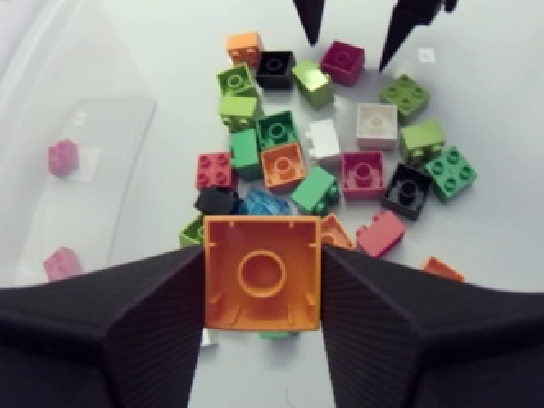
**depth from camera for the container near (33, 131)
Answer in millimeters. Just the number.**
209

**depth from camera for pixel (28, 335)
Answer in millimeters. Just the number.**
38

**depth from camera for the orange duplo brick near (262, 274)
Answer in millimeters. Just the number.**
106

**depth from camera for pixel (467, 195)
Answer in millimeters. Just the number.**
268

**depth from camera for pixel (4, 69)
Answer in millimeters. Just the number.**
307

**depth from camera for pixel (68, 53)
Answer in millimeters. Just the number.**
224

